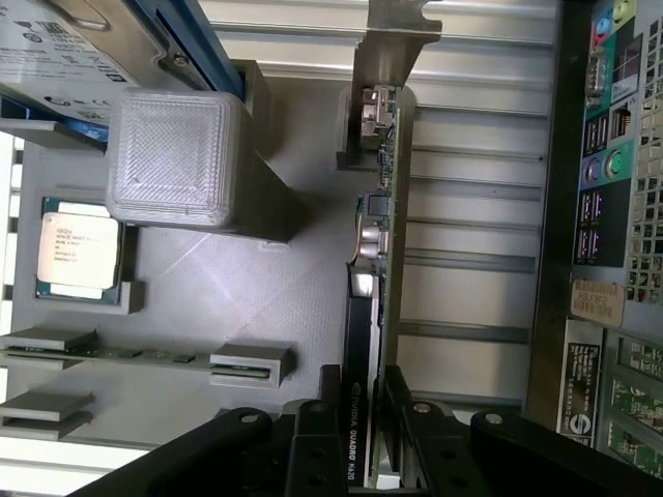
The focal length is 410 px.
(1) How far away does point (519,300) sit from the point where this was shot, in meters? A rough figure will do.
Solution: 0.22 m
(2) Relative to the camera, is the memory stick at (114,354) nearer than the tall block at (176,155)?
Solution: no
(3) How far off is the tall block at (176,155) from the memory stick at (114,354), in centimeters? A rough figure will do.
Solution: 17 cm
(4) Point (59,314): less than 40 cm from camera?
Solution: yes
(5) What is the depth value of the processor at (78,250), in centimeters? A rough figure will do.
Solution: 21 cm
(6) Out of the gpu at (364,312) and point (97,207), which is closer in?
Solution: the gpu at (364,312)
